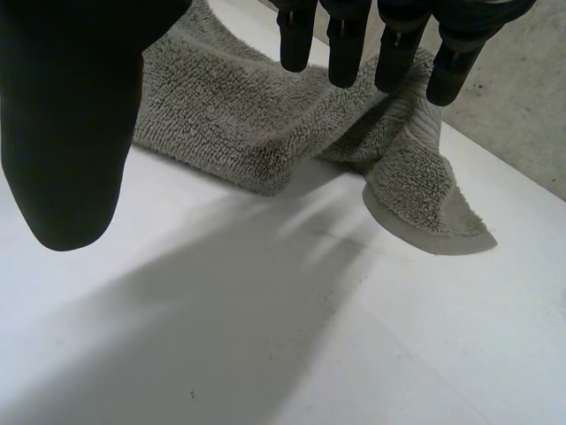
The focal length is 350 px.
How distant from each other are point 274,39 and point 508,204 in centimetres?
41.3

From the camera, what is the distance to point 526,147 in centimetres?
57.7

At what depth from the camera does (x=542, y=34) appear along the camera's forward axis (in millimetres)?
520

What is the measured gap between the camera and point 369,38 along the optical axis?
0.660 metres

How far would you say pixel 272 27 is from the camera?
2.035ft

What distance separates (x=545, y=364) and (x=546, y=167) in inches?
18.53

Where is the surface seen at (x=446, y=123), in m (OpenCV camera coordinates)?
(0.304, -0.157, 0.633)

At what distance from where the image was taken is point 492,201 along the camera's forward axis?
41.1cm

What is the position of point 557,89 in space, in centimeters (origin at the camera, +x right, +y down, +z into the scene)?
(42.7, -18.4, 53.1)

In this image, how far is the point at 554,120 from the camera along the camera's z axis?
0.545 metres

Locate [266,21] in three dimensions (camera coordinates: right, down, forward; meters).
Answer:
(-0.024, -0.345, 0.637)

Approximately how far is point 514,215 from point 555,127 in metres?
0.255

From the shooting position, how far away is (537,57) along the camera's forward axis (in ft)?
1.745

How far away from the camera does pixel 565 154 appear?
551 millimetres

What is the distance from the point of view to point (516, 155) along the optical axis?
0.588 meters
